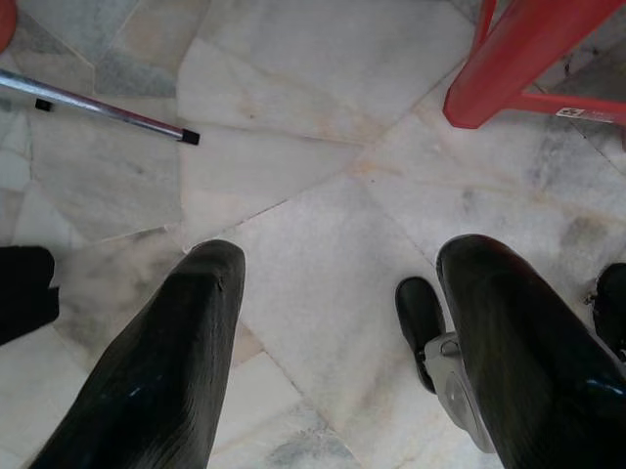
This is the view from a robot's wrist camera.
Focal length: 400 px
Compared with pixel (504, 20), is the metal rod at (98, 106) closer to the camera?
No
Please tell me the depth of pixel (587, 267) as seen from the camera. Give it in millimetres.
It's roughly 644 millimetres from the lens.
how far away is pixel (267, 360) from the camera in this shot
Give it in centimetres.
The depth is 69.5 centimetres.
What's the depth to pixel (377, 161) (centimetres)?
Around 67.4 centimetres.
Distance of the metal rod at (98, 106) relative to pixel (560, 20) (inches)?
Around 23.5 inches.
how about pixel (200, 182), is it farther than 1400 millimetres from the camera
No
